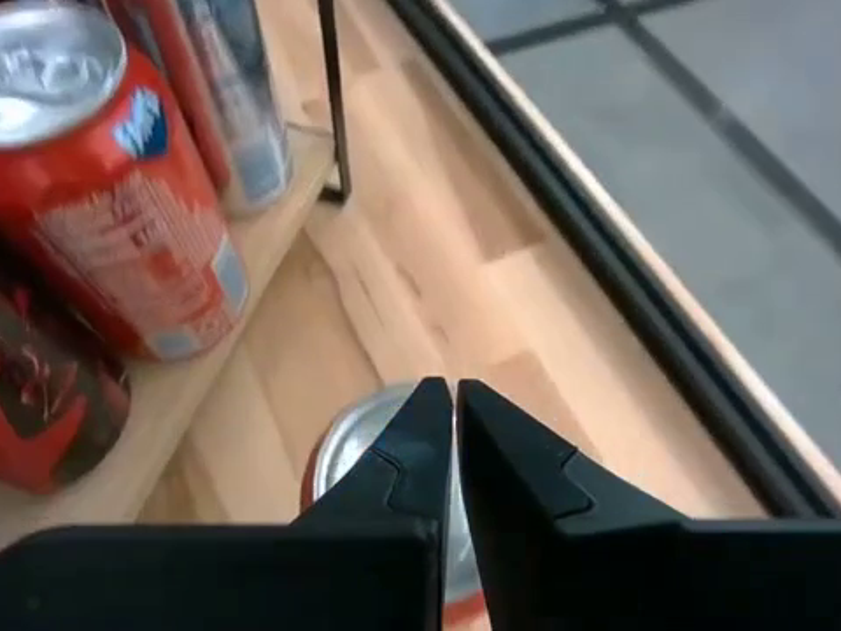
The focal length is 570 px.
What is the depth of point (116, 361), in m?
0.218
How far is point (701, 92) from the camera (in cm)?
163.3
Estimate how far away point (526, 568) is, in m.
0.066
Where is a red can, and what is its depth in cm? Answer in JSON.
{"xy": [46, 113], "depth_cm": 14.1}
